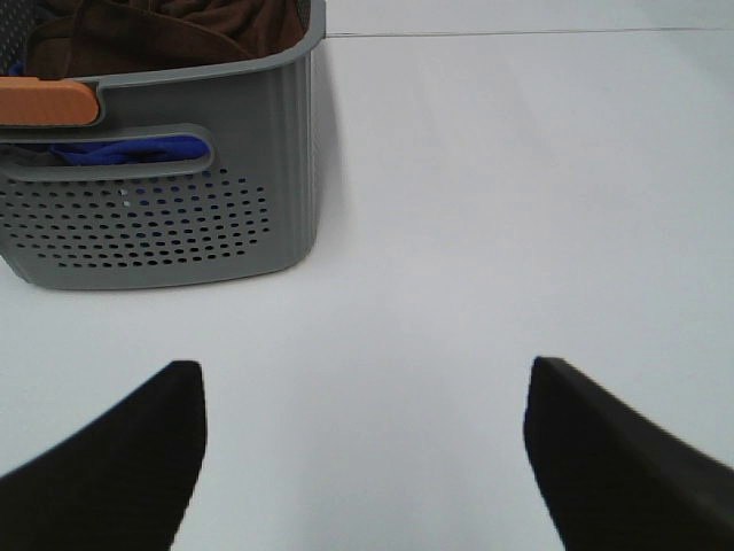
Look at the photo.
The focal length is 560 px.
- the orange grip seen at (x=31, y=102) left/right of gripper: left
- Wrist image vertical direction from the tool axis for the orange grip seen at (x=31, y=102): up
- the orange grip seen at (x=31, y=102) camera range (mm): 287
